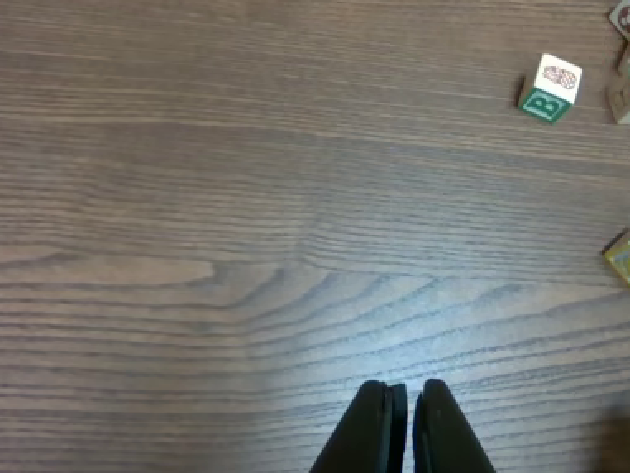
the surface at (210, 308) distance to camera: 312 mm
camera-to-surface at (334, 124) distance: 352 mm
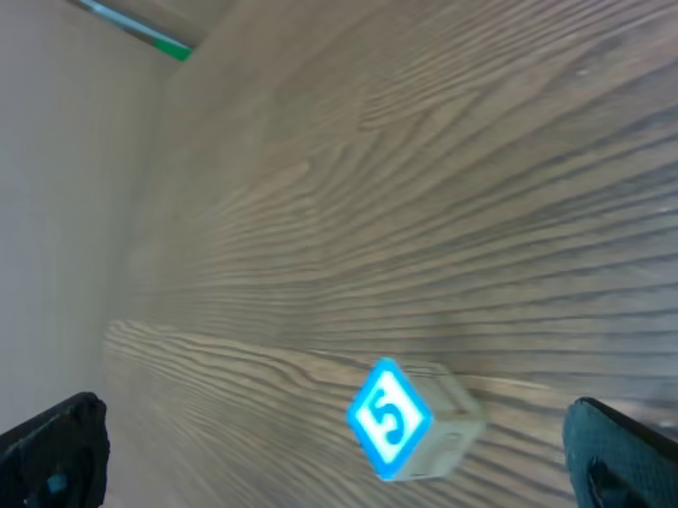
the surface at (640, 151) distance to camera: 137 mm
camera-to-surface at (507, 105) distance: 182 mm
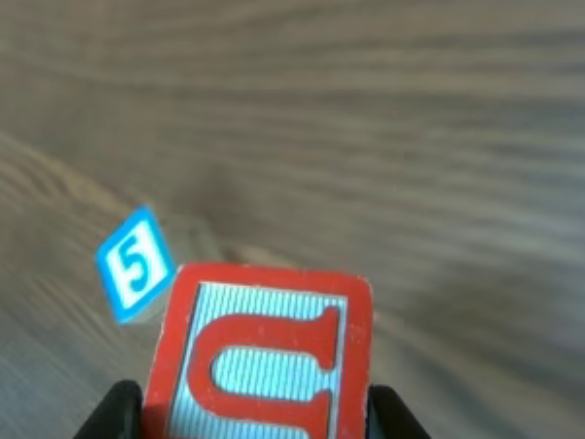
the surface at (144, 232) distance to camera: 210 mm
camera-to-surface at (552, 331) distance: 163 mm
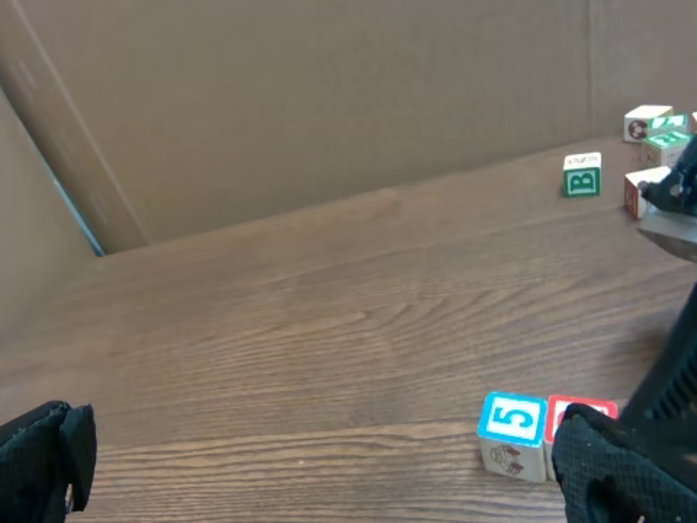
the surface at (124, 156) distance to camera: 690 mm
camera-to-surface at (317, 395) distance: 340 mm
